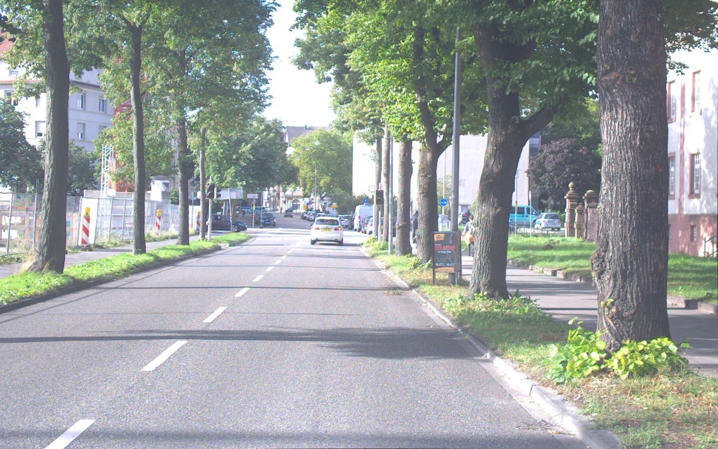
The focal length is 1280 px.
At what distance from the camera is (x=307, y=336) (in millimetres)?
16928

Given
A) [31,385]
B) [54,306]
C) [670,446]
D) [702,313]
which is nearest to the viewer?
[670,446]

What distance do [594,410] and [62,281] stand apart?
18263 mm

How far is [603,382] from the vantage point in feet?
34.3

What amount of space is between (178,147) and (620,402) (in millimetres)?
42140

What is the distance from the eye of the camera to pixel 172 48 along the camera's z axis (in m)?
41.2

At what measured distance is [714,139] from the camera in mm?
51103

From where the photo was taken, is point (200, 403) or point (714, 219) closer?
point (200, 403)

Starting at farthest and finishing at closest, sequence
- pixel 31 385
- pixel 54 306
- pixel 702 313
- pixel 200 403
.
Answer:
1. pixel 54 306
2. pixel 702 313
3. pixel 31 385
4. pixel 200 403

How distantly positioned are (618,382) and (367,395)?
2.21m

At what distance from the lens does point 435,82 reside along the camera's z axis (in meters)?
32.3

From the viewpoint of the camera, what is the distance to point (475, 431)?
945cm

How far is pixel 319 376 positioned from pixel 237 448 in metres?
4.04

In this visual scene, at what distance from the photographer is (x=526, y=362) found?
42.7 ft

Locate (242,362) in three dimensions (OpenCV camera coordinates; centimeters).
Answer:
(-121, 150, 1361)

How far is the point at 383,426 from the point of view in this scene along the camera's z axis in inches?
377

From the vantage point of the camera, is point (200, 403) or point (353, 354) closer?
point (200, 403)

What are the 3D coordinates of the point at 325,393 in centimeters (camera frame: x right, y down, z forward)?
(-28, 152, 1129)

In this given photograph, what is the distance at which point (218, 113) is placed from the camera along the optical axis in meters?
57.7

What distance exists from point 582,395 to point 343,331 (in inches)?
307

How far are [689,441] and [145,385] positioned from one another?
16.7 feet

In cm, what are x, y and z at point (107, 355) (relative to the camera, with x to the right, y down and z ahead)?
(-276, 149, 1419)
